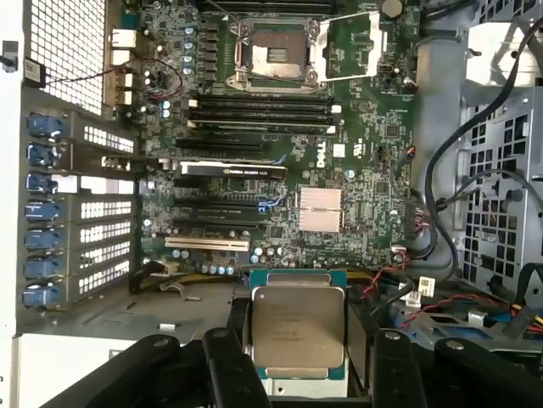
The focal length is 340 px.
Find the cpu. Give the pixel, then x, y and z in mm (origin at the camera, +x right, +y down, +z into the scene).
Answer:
(299,328), at (12, 56, 156)

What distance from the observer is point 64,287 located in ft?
0.818

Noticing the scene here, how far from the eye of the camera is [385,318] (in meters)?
0.301

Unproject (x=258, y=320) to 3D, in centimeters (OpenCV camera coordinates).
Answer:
(-0.7, 5.2, 15.6)

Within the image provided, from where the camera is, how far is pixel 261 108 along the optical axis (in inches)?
13.49

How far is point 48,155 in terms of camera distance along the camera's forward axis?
0.241 meters

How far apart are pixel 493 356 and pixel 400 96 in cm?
29.8

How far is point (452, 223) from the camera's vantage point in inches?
14.22

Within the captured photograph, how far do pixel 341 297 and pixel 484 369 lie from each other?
0.225 ft

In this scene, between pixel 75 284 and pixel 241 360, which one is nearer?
pixel 241 360

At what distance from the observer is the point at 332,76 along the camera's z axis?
344 millimetres

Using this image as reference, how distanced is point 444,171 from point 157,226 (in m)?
0.313

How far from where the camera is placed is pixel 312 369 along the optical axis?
0.513 feet

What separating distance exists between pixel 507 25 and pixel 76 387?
1.129 ft

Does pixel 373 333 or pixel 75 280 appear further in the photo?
pixel 75 280

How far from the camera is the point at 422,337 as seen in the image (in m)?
0.242

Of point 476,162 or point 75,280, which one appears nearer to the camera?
point 75,280

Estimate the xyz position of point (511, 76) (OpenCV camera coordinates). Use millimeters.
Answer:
(182, -100, 252)
